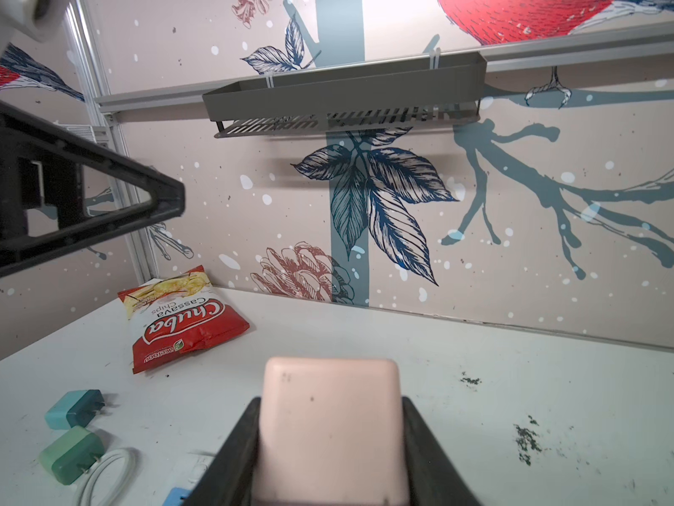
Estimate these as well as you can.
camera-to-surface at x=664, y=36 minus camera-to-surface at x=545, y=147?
Something like -113 millimetres.
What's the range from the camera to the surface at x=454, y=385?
412 millimetres or so.
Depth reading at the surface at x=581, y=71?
Its depth is about 415 millimetres.
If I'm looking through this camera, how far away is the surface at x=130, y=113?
Its depth is about 666 millimetres.
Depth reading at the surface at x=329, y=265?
Its depth is about 649 millimetres.
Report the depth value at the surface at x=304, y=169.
Close to 596 millimetres.
